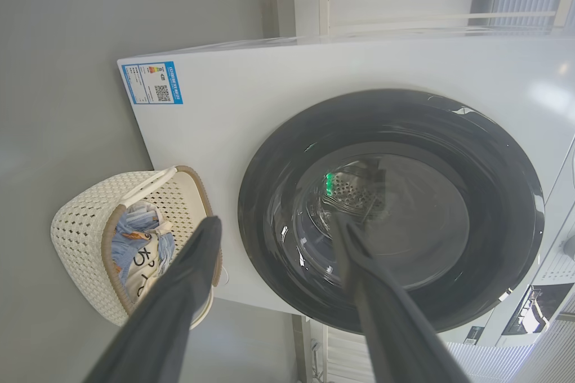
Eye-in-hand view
If the basket at column 84, row 252 were slid straight up to the top edge of the photo, would it still be in the left half? yes
To push the washing machine at column 454, row 134 off the farther of the photo's left and right edges, which side of it do I poke, right or left? right
For the basket at column 84, row 252 to be deleted by the crop, which half of the frame should be trimmed off, right or left? left
